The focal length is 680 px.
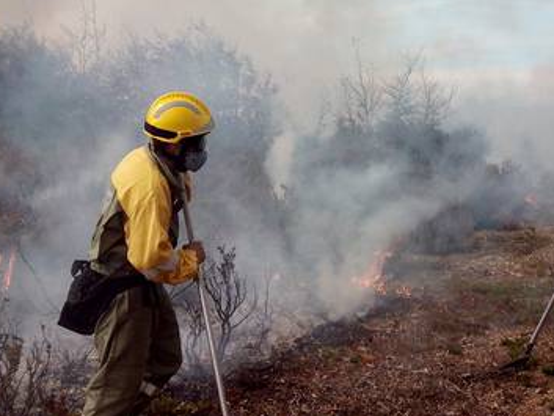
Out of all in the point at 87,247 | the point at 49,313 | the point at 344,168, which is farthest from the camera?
the point at 344,168

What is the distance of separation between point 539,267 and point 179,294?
16.6ft

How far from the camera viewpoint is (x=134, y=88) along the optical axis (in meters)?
12.3

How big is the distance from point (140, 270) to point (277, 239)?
16.5 feet

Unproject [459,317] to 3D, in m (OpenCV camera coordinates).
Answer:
(1.87, 1.13, 6.78)

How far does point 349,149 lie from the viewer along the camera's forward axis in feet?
36.2

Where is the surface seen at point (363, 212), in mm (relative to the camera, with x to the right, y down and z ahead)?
(1258, 67, 9841)

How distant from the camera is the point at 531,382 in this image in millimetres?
5033

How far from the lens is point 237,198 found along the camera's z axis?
8969 mm

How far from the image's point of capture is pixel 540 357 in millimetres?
5554

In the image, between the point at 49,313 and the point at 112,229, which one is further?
the point at 49,313

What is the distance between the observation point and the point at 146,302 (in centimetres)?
375

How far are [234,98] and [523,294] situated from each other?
6.46 meters

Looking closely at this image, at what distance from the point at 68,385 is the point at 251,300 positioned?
7.30 ft

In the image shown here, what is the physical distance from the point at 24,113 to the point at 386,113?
639 centimetres

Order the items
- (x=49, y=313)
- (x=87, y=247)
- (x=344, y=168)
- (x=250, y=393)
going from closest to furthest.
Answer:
(x=250, y=393), (x=49, y=313), (x=87, y=247), (x=344, y=168)

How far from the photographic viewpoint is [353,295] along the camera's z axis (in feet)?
24.8

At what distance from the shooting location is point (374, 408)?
15.5 ft

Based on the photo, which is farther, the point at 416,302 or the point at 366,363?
the point at 416,302

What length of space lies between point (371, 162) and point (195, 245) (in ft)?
23.8

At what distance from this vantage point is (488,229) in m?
11.6

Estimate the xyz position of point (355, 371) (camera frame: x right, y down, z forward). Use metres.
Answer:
(0.64, 1.33, 5.46)
